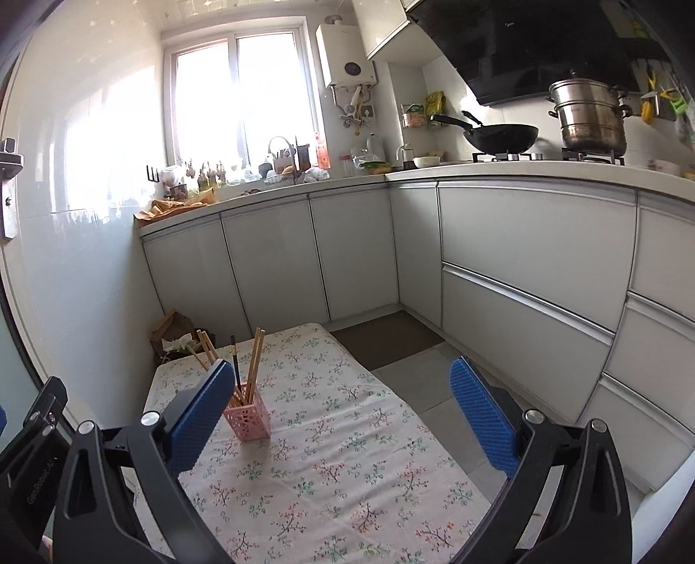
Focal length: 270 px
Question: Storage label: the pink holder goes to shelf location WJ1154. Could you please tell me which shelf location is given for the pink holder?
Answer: Shelf location WJ1154

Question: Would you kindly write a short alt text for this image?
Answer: A robot gripper reaches over a table with a floral cloth in a bright kitchen with pale cabinets.

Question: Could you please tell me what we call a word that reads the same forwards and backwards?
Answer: A palindrome

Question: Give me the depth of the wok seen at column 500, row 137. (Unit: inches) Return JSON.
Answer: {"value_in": 28.9}

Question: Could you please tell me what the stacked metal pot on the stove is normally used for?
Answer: It is normally used for steaming food over boiling water.

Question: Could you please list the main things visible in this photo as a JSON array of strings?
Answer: ["window", "water heater", "faucet", "cabinets", "countertop", "black pan", "steamer pot", "stove", "range hood", "floor mat", "table with floral cloth", "pink holder with sticks", "gripper fingers"]

